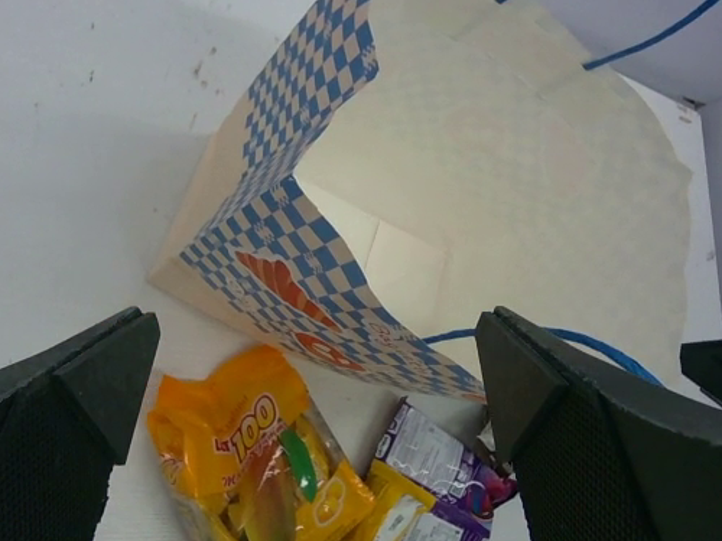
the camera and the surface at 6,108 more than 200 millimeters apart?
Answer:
yes
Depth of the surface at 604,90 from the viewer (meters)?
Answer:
approximately 0.365 meters
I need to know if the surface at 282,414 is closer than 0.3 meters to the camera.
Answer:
no
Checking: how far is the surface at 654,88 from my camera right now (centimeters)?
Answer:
approximately 92.5 centimeters
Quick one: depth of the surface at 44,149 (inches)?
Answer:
approximately 17.1 inches
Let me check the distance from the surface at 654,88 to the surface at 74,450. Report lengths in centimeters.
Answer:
approximately 103.2 centimeters
